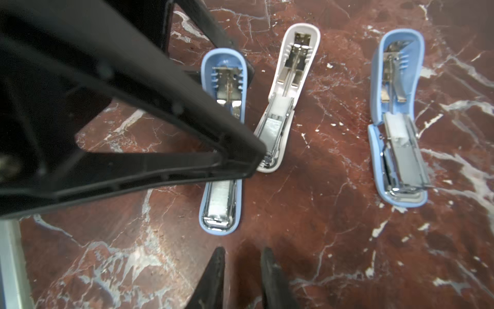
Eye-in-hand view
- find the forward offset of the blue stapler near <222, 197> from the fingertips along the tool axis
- 2.9 centimeters along the approach axis.
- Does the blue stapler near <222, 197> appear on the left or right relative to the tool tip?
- I'm going with left.
